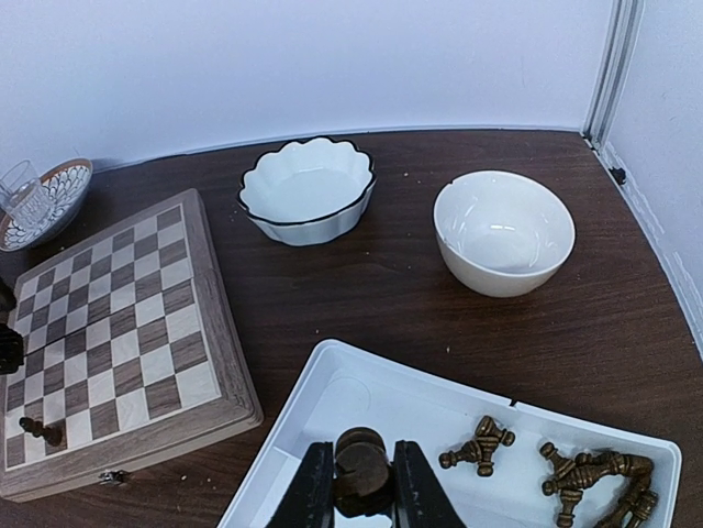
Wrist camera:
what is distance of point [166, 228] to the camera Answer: About 36.6 cm
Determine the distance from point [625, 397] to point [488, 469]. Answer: About 13.4 cm
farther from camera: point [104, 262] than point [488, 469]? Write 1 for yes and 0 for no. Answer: 1
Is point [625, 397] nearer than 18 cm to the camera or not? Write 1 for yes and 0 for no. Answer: 0
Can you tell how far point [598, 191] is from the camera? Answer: About 37.6 cm
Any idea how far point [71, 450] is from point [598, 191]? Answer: About 59.6 cm
